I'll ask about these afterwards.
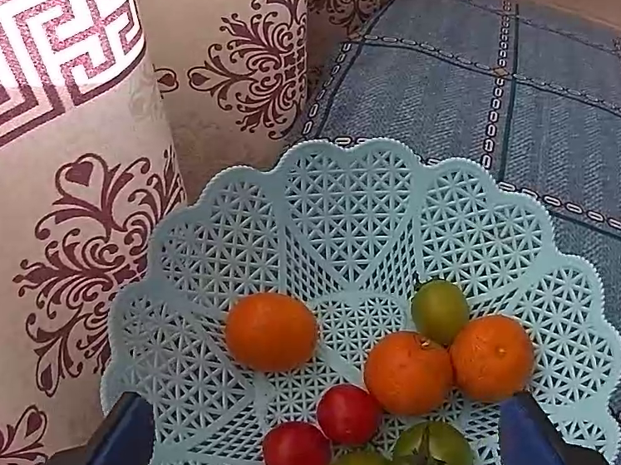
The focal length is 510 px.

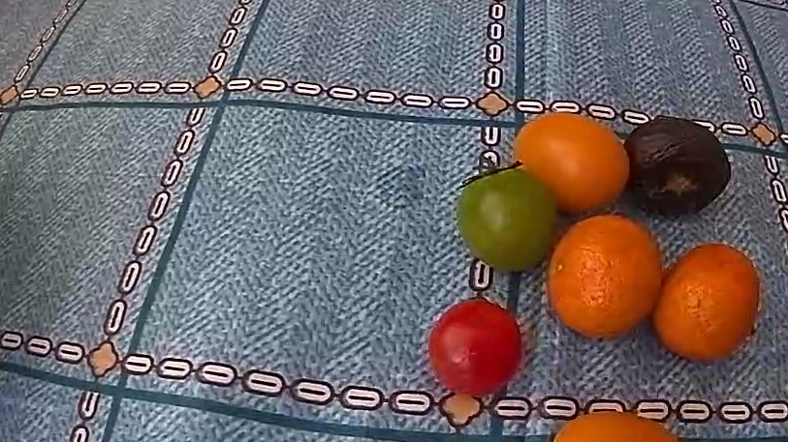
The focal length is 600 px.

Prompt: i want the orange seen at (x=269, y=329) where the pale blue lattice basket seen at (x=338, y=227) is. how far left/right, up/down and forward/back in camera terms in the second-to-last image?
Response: right by 3.2 centimeters, up by 4.7 centimeters and forward by 4.6 centimeters

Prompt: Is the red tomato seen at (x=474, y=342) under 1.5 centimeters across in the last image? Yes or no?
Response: no

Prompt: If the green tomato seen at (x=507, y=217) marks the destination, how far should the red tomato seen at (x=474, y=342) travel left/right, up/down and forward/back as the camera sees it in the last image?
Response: right by 1.1 centimeters, up by 3.9 centimeters and forward by 1.4 centimeters

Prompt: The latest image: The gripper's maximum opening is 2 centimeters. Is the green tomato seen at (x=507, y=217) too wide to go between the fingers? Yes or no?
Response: yes

